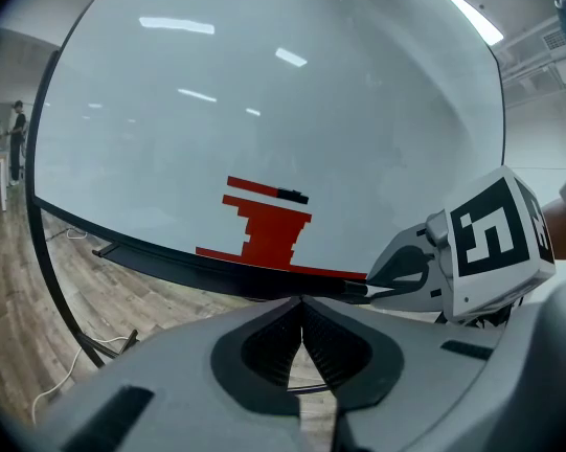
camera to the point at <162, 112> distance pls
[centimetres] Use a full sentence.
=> The distance from the camera to the point at <162, 112> is 13.3 centimetres.
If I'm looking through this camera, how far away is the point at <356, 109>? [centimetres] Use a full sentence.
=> The estimated depth of the point at <356, 109> from the camera is 15.2 centimetres.
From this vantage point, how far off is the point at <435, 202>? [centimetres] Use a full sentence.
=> The camera is separated from the point at <435, 202> by 20.5 centimetres.
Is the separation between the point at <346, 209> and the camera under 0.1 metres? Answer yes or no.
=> No
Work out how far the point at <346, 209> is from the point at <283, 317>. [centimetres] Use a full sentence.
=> A straight line from the point at <346, 209> to the point at <283, 317> would be 15.4 centimetres long.
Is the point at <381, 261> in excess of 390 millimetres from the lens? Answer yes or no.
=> No
